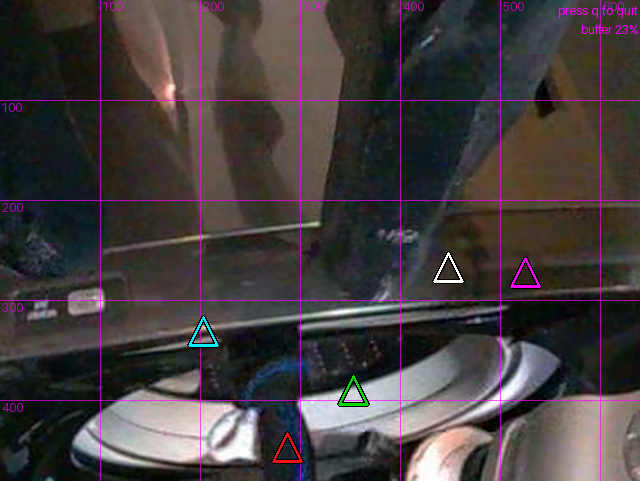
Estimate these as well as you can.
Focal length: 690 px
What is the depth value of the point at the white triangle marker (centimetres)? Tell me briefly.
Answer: Roughly 38 cm.
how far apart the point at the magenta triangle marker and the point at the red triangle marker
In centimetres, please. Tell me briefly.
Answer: Estimated: 16 cm.
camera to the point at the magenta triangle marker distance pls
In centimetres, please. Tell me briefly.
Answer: Looks like 39 cm.
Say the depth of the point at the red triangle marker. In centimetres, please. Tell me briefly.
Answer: That's 34 cm.
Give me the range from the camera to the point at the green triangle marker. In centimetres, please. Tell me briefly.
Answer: Its depth is about 76 cm.
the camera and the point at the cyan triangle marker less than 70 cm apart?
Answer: Yes
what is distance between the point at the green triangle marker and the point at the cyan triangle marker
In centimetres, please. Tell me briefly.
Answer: 44 cm or so.
